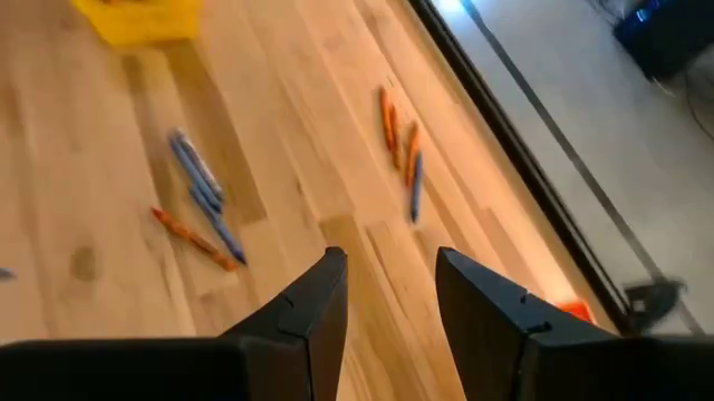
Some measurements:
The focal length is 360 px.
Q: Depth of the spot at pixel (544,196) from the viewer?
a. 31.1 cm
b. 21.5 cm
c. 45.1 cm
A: c
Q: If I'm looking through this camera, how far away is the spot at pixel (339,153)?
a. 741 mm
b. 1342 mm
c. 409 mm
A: c
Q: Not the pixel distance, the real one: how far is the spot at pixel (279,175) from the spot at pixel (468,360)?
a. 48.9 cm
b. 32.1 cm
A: b
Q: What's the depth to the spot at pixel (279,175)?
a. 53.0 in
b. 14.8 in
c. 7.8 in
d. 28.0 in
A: b
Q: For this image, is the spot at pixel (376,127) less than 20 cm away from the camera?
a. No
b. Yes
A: a
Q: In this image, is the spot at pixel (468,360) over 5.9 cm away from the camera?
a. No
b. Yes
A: b
